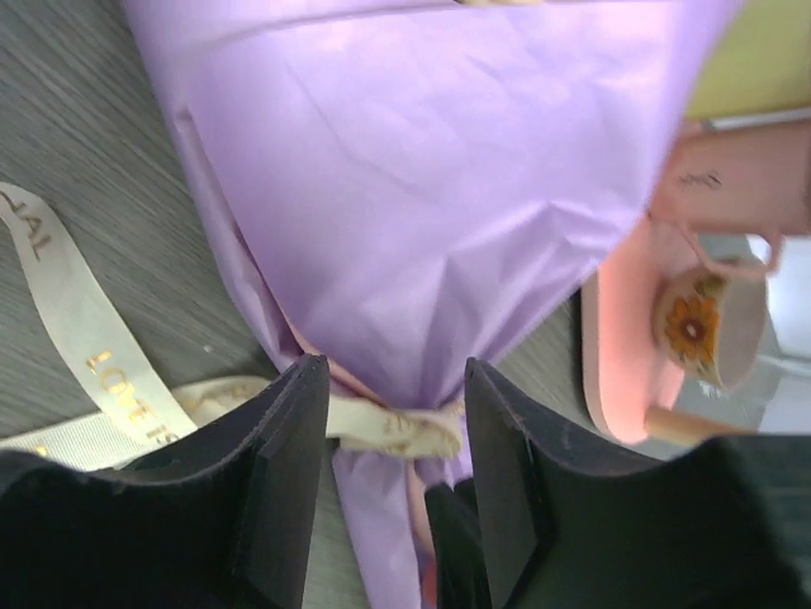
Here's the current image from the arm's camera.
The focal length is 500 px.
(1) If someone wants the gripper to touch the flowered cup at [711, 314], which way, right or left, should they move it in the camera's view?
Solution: right
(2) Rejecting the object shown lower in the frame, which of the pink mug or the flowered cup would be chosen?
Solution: the pink mug
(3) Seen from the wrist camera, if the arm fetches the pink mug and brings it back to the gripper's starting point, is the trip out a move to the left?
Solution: no
